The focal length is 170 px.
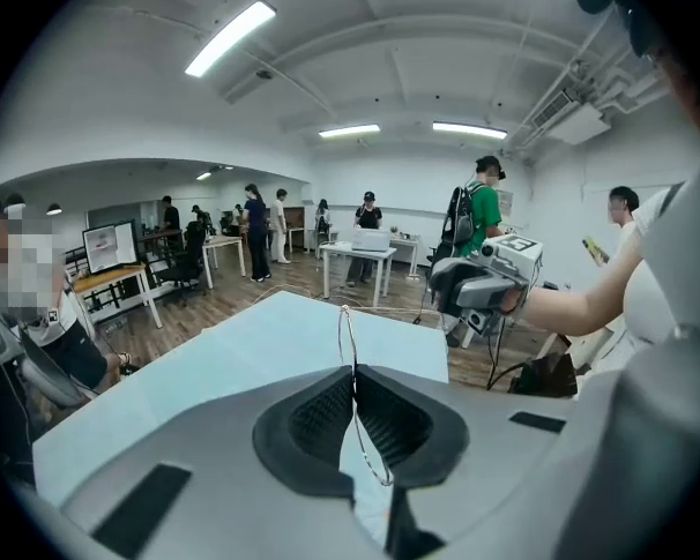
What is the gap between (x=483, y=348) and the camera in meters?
1.537

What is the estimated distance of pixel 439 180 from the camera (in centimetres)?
337.8

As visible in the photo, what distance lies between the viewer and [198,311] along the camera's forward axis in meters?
1.772

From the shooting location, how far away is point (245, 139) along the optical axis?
251.6 centimetres

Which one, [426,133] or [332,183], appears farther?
[332,183]

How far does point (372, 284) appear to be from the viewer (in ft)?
9.494

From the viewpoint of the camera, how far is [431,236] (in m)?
3.870

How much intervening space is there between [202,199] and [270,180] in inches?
102.47

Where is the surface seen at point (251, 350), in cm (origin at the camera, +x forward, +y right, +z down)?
(47.6, -30.6, 21.8)

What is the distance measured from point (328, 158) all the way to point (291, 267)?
3075mm

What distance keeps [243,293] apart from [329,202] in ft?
10.771

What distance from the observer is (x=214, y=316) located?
172.9cm

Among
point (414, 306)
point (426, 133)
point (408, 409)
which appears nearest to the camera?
point (408, 409)

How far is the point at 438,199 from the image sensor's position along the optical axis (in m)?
3.521

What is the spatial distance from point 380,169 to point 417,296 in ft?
10.279

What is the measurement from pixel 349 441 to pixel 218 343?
489 millimetres

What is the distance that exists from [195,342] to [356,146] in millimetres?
4873

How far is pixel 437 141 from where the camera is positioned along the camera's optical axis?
119.63 inches

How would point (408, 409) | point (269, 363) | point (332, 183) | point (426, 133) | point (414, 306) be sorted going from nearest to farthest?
1. point (408, 409)
2. point (269, 363)
3. point (414, 306)
4. point (426, 133)
5. point (332, 183)

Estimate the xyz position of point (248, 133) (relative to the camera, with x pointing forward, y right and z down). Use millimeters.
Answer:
(2519, -1966, -2866)

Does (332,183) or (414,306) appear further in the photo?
(332,183)

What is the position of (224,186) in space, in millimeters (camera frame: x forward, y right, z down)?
(4342, -3871, -2907)

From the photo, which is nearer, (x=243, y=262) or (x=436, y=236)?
(x=243, y=262)
